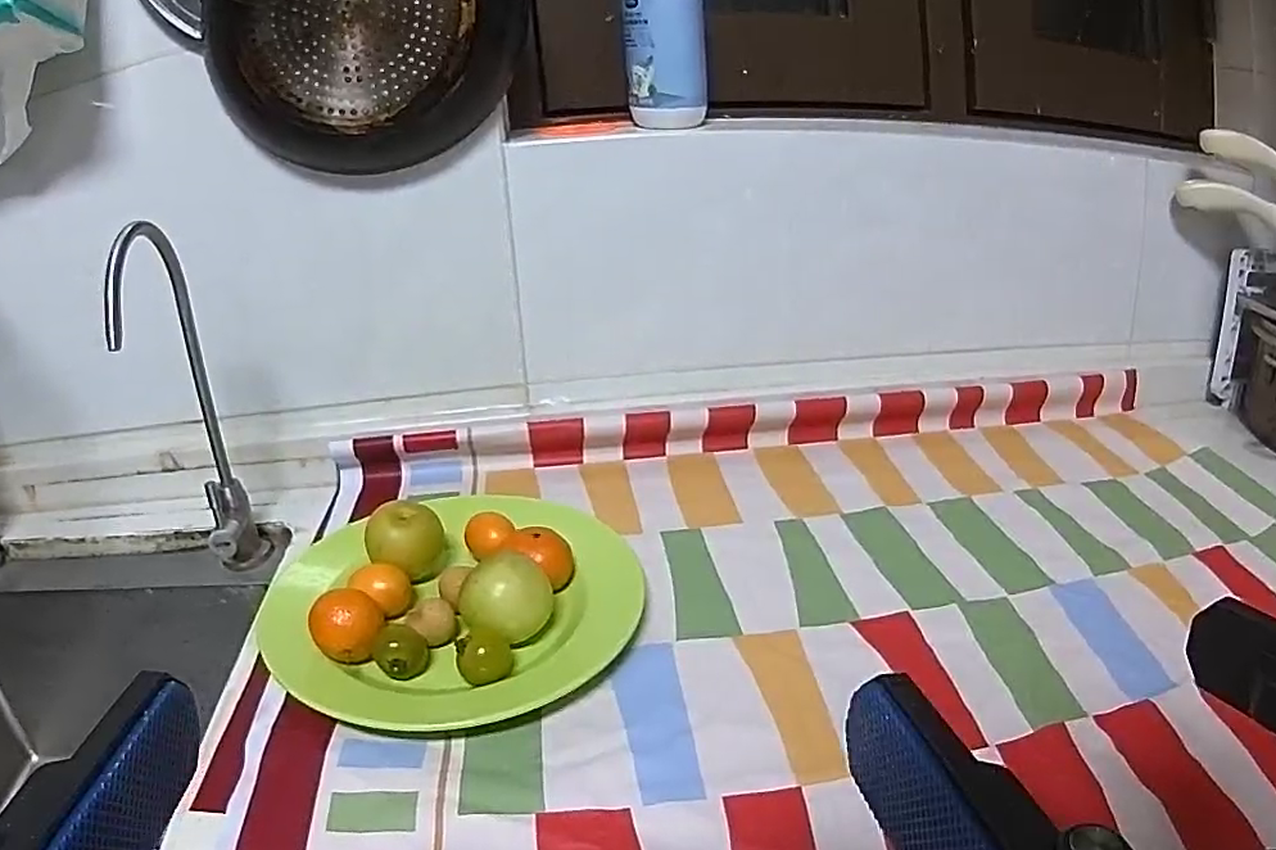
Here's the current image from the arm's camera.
Measured across, the larger green apple at <506, 592> comes to 4.8 cm.
From the lens, the green plate is about 42.2 cm away.
